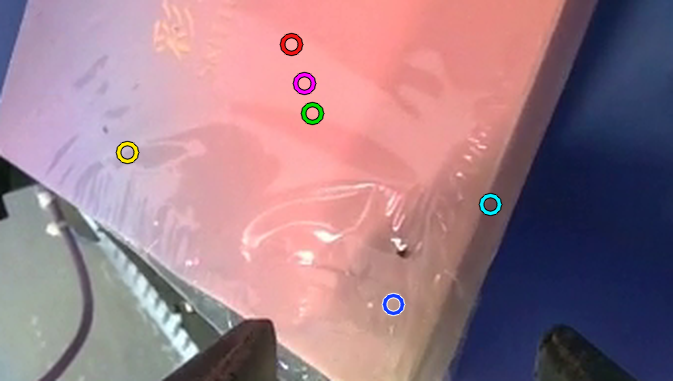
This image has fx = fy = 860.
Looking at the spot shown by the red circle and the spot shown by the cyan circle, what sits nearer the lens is the spot shown by the cyan circle.
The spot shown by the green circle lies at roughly 6.8 inches from the camera.
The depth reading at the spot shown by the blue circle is 6.1 inches.
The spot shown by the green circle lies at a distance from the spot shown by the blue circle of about 1.7 inches.
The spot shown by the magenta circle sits 6.9 inches from the camera.
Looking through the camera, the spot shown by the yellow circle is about 8.1 inches away.
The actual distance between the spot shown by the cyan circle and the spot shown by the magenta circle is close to 1.9 inches.
